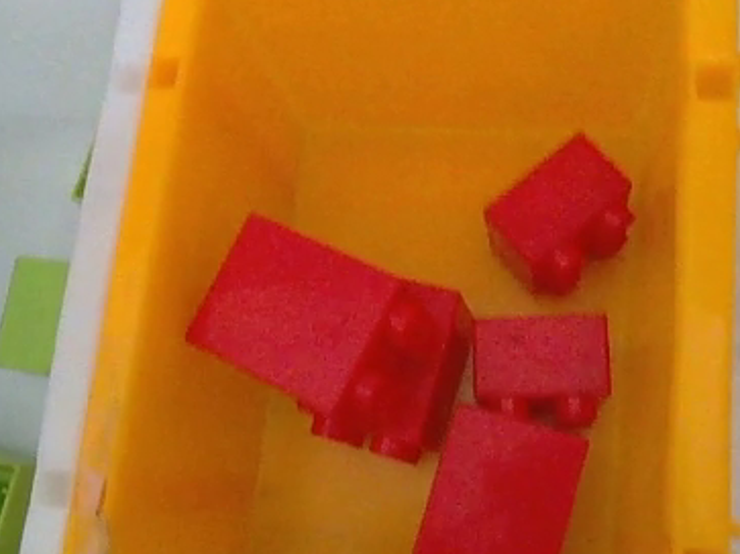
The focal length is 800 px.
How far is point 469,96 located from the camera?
217 mm

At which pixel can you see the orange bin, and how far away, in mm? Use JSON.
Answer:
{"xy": [221, 137], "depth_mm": 186}

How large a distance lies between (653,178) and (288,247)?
0.082 meters

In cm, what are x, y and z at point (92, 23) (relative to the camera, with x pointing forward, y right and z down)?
(20.3, -6.9, -6.3)

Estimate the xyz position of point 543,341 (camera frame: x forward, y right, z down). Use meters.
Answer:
(0.187, 0.041, 0.015)

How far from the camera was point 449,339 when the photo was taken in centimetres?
19.0

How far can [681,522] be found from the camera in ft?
0.431

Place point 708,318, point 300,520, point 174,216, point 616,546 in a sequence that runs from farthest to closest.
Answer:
point 300,520 → point 616,546 → point 174,216 → point 708,318

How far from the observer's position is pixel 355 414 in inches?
6.55

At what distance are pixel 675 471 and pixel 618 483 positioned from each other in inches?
2.73

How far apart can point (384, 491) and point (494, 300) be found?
0.199 ft

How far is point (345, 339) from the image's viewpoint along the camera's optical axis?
16.3 cm

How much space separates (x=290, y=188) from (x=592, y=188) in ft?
0.284

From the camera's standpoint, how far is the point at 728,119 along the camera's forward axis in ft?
0.484

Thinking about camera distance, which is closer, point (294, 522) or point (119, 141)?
point (119, 141)

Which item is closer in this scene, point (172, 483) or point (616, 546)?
point (172, 483)

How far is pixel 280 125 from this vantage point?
221 millimetres

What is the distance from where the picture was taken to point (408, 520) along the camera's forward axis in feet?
0.695
